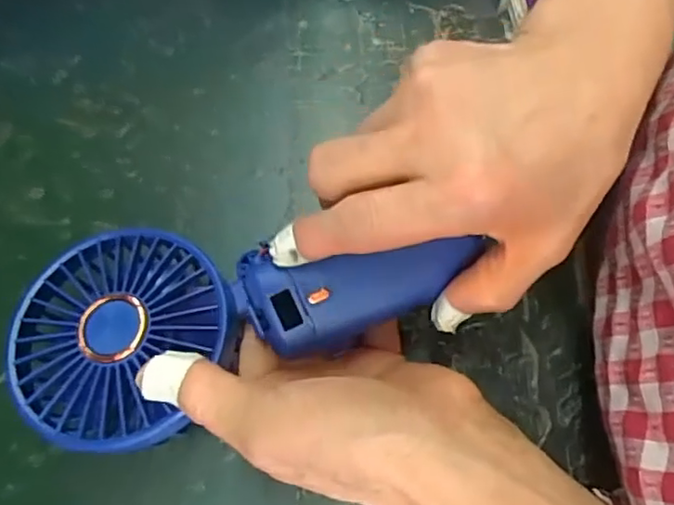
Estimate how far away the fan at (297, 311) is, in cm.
23.9
